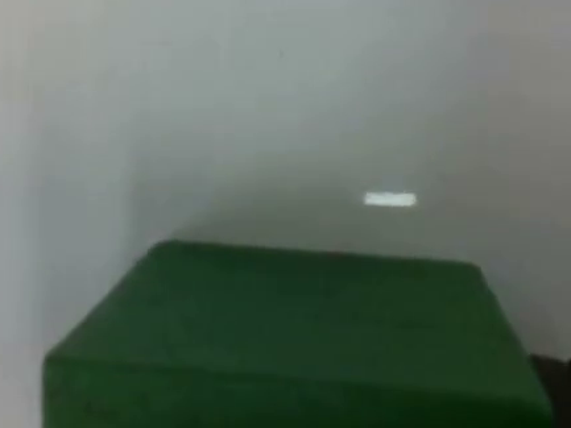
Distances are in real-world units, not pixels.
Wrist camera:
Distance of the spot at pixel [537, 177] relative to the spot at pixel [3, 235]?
Roughly 86 mm.
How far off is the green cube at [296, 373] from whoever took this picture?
Roughly 86 mm.
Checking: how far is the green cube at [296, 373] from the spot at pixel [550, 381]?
Roughly 41 mm.
